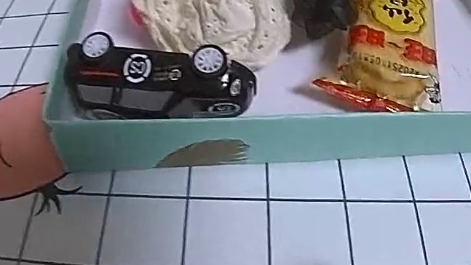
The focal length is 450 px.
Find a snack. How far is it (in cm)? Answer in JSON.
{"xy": [389, 69], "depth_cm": 16.5}
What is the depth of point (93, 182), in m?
0.17
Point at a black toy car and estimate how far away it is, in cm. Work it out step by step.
Location: (113, 82)
Opposite edges: (65, 75), (253, 75)
Size in pixels = 253 - 65 = 188 px
Physical size: about 7.0 cm
Distance = focal length * physical size / size in pixels = 450 * 7.0 / 188 = 16.8 cm
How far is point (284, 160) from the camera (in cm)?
16.8
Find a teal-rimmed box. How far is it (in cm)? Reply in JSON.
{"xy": [276, 138], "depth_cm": 15.5}
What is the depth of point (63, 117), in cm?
16.3
